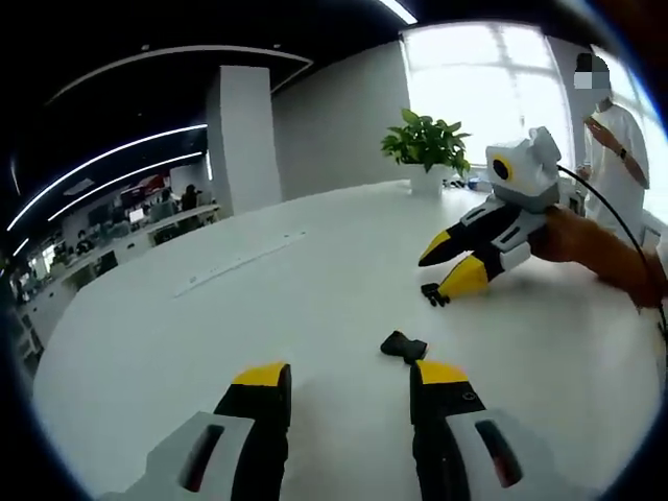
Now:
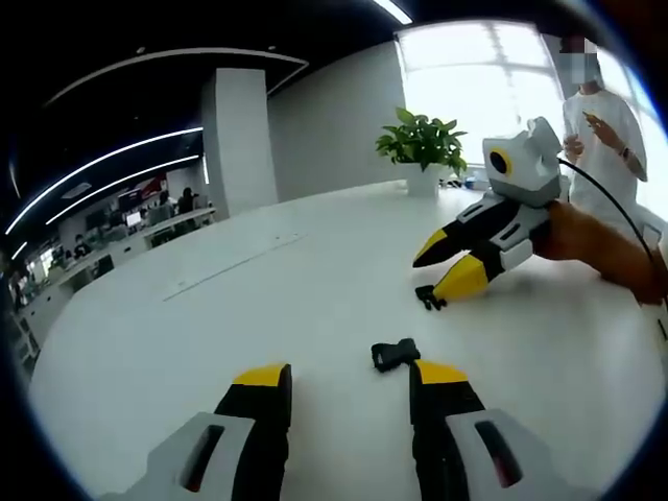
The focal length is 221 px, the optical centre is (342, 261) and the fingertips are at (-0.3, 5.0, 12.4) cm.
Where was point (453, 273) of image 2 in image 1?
[456, 273]
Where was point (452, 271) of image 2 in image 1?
[455, 271]
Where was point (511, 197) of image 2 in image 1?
[512, 202]
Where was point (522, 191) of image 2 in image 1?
[522, 197]
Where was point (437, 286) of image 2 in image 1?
[442, 284]
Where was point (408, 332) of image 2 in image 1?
[413, 327]
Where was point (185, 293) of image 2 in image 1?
[191, 292]
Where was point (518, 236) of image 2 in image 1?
[517, 239]
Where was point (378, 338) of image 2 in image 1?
[384, 333]
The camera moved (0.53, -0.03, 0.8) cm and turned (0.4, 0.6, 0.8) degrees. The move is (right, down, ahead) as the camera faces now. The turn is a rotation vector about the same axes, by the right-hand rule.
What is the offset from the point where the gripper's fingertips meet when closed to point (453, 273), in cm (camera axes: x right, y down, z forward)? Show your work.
Same point in image 1: (456, 273)
Lens distortion: small
Without the rotation = (456, 273) rotated by (-0.4, -0.6, -0.8) degrees = (453, 273)
Disparity in x = 453 - 453 = 0 px, too small to triangulate
Depth ~ 16.7 cm
Right of the camera ~ 9.2 cm
Down from the camera ~ 1.1 cm
From the fingertips = (right, down, depth) - fingertips = (9.2, 1.1, 16.7) - (-0.3, 5.0, 12.4) = (9.5, -3.9, 4.3) cm
Would closing now pinch that exact spot? no
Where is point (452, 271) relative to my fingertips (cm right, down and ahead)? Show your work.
Same point in image 1: (455, 271)
Lens distortion: small
Without the rotation = (455, 271) rotated by (-0.4, -0.6, -0.8) degrees = (452, 271)
Disparity in x = 452 - 452 = 0 px, too small to triangulate
Depth ~ 16.9 cm
Right of the camera ~ 9.2 cm
Down from the camera ~ 0.9 cm
From the fingertips = (right, down, depth) - fingertips = (9.2, 0.9, 16.9) - (-0.3, 5.0, 12.4) = (9.5, -4.1, 4.5) cm
Would closing now pinch that exact spot? no
